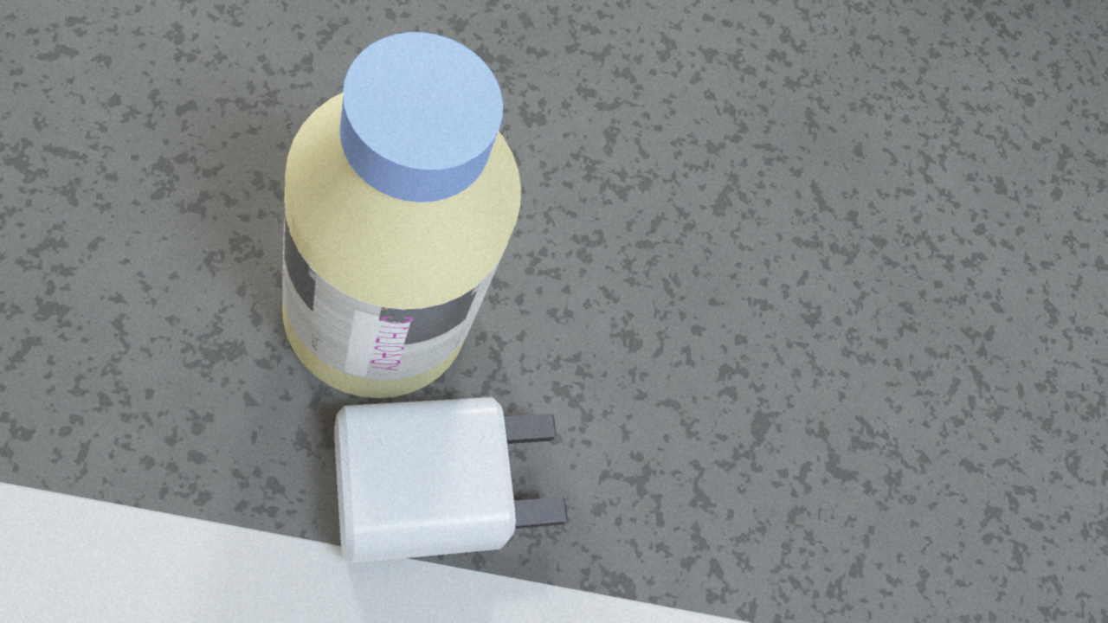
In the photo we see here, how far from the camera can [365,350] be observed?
0.265 meters

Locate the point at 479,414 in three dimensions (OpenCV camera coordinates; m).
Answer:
(-0.019, 0.026, 0.278)

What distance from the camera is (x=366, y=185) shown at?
218mm

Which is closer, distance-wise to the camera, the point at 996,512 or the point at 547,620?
the point at 547,620

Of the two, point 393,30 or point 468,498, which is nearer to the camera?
point 468,498

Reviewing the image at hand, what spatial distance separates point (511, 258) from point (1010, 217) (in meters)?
0.169

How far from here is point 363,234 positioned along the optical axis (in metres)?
0.224

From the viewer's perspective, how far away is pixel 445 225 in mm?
224

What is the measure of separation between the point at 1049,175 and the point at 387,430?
0.245 m

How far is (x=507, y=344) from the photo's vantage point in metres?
0.311

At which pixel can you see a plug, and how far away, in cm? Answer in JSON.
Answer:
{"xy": [434, 478], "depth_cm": 27.0}

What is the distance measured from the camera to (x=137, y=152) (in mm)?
308

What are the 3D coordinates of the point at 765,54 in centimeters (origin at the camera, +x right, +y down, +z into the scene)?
(7.0, -8.5, 37.1)

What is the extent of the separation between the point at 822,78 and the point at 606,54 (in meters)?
0.074

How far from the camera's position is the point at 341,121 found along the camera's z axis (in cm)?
21.4

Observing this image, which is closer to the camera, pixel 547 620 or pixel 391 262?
pixel 391 262

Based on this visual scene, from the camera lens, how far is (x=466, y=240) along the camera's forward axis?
230 millimetres

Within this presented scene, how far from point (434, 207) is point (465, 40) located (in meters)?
0.141
